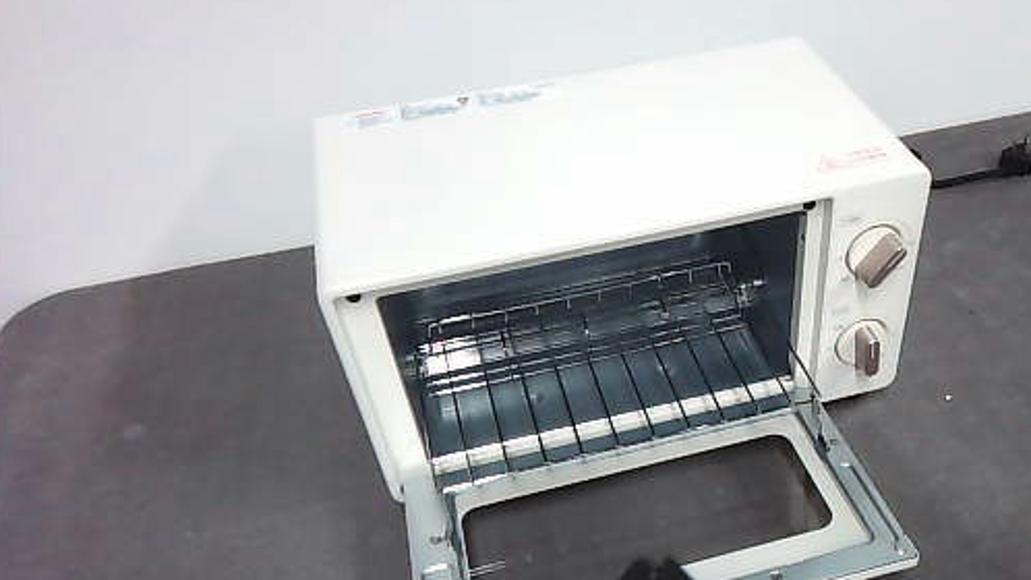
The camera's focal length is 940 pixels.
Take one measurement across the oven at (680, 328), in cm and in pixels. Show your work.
Real span ≈ 35.4 cm
Opposite edges: (362, 413), (914, 266)
Span in pixels = √((914 - 362)² + (413 - 266)²) = 571 px
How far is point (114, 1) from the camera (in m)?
0.718
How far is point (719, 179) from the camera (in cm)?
55.9
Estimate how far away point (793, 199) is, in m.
0.543
